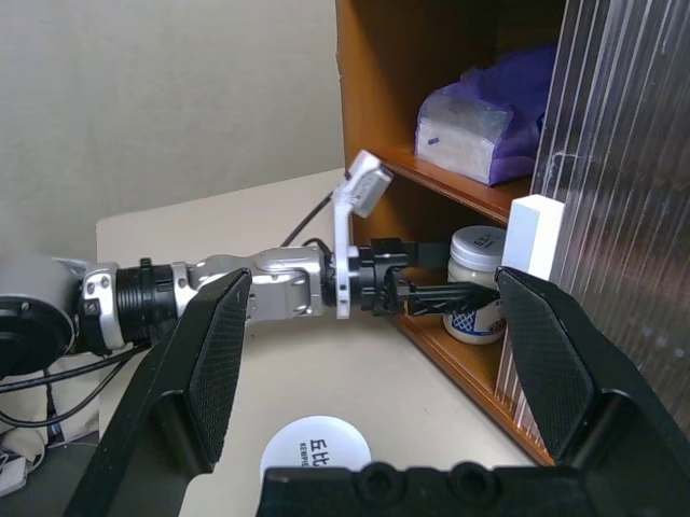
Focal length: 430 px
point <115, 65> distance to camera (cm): 79.4
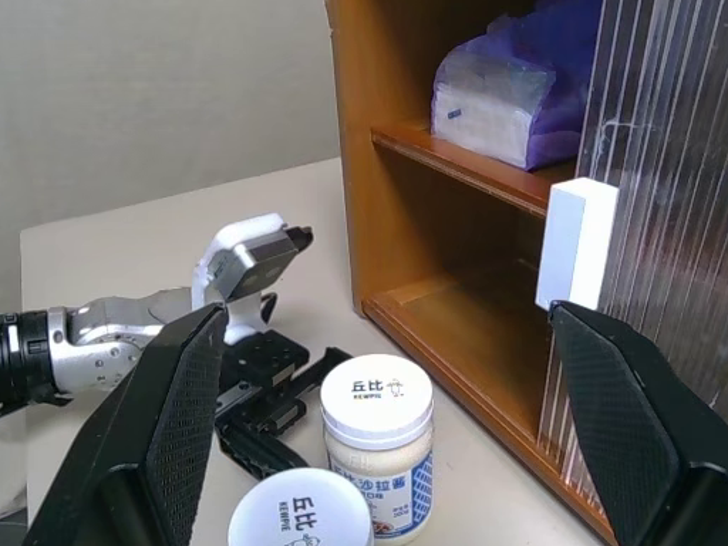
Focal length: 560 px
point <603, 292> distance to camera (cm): 22.4
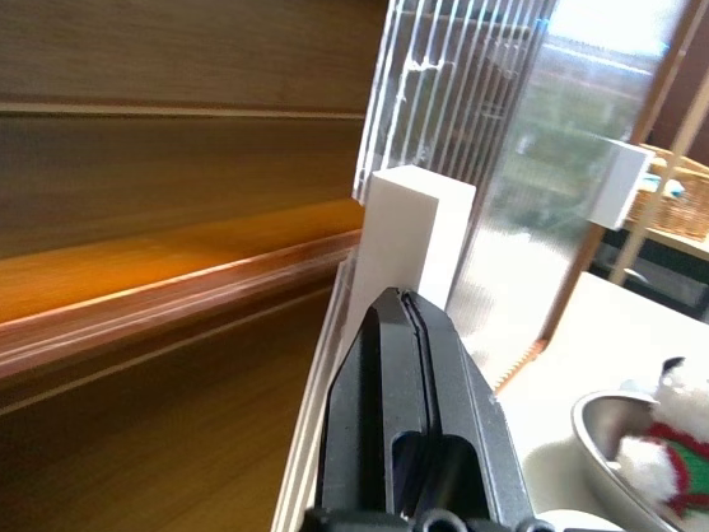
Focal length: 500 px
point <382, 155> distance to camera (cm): 12.5
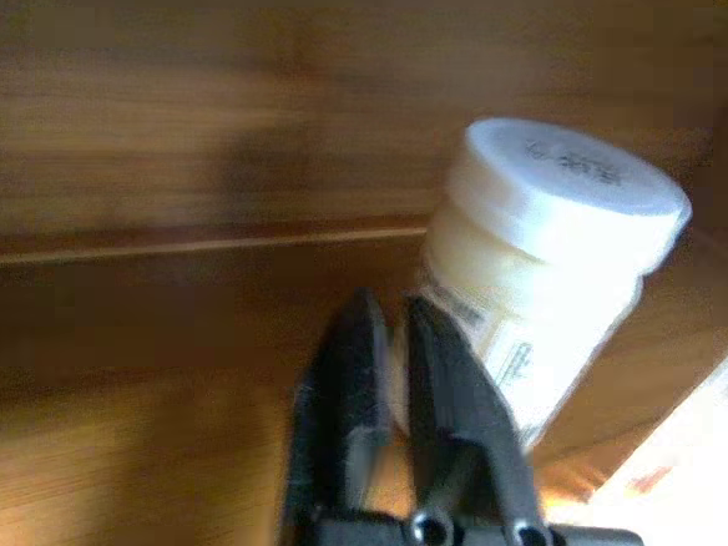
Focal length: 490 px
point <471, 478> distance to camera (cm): 7.3
